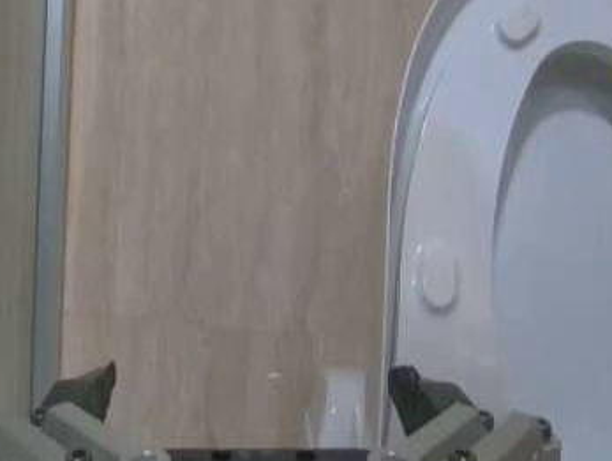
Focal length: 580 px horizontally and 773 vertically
Question: Between the surface at 604,39 and the surface at 351,324, which is at greater depth?
Answer: the surface at 351,324

Question: does the surface at 325,182 sit further than 1500 mm away from the lens
Return a boolean.
Answer: false

Question: How far away from the viewer does the surface at 186,362 sit?
Answer: 817 mm

Question: From the camera's point of view, is the surface at 85,55 more than 400 mm away? Return a boolean.
Answer: true

Question: Identify whichever of the surface at 508,265 and the surface at 246,32 lies farther from the camera.
Answer: the surface at 246,32

Question: Estimate, in the real 3D scene, the distance from the surface at 85,55 to the surface at 508,265.
Answer: 604 mm

Question: Measure the surface at 325,182 to the surface at 351,324, straight line.
Answer: 159 mm

